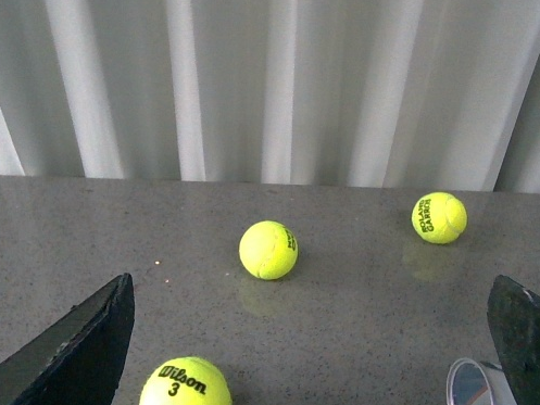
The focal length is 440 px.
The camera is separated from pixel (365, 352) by 0.432 m.
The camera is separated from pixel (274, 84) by 0.628 m.
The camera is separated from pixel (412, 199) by 0.703 m.
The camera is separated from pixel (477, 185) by 0.726 m.
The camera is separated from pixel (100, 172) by 0.704 m.
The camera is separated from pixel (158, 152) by 0.724 m.
